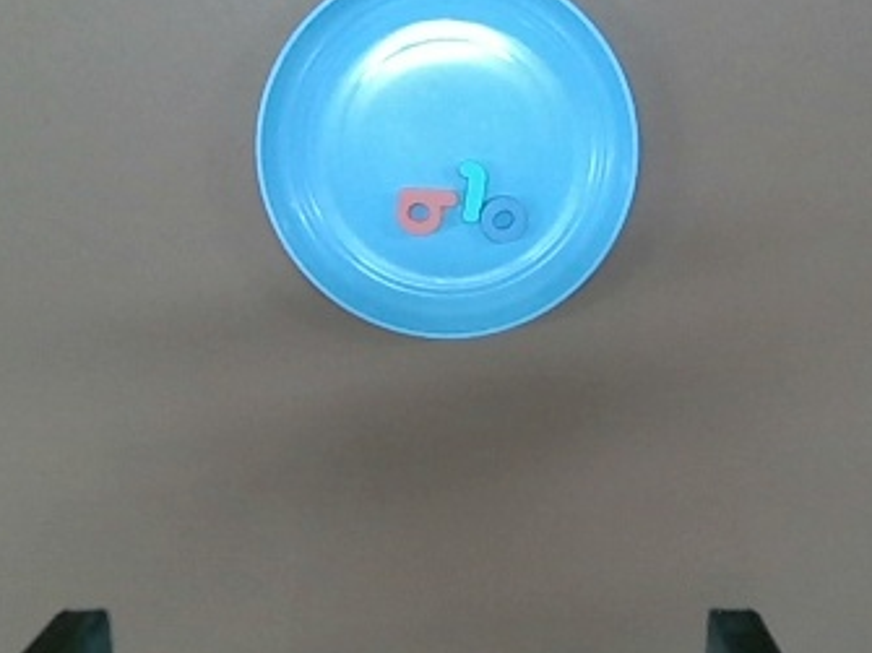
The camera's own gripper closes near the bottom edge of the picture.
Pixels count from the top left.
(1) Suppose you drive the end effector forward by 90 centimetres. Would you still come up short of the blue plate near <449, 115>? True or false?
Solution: False
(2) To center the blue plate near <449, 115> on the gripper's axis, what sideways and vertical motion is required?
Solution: Left by 0.5 centimetres / up by 10.1 centimetres
